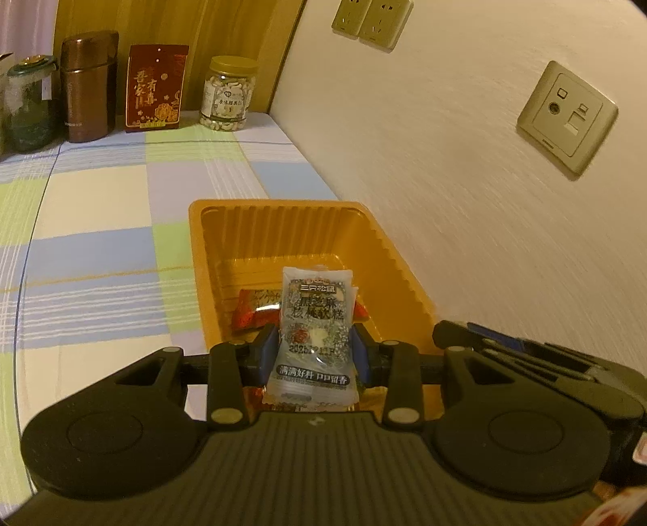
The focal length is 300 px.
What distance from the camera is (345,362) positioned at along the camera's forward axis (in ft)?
0.463

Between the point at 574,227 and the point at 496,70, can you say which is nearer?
the point at 574,227

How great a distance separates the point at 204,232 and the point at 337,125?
307 millimetres

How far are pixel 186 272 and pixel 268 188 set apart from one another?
0.202m

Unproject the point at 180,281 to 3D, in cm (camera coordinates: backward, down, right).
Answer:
(-29.2, 2.6, -13.9)

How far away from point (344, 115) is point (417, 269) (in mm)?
272

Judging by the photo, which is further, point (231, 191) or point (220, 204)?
point (231, 191)

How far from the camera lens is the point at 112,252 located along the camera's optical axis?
0.284 m

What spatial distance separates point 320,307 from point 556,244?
240mm

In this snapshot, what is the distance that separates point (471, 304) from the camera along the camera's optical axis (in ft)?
1.028

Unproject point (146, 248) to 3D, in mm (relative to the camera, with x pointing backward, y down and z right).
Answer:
(-305, -9, -190)

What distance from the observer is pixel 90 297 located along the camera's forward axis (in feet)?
0.784

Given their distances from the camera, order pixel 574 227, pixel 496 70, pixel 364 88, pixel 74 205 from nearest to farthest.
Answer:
pixel 574 227, pixel 496 70, pixel 74 205, pixel 364 88

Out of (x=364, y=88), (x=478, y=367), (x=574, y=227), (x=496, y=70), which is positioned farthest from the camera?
(x=364, y=88)

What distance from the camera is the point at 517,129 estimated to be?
234 mm

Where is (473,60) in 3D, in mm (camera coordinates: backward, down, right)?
(-252, -219, 178)

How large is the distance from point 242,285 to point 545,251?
1.030 ft

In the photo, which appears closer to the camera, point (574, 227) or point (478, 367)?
point (478, 367)

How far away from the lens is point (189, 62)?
47.7cm

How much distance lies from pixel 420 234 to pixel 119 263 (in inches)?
14.08

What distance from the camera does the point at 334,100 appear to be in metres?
0.468

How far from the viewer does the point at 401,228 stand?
39.2 cm

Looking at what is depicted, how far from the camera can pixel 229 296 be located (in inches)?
11.63
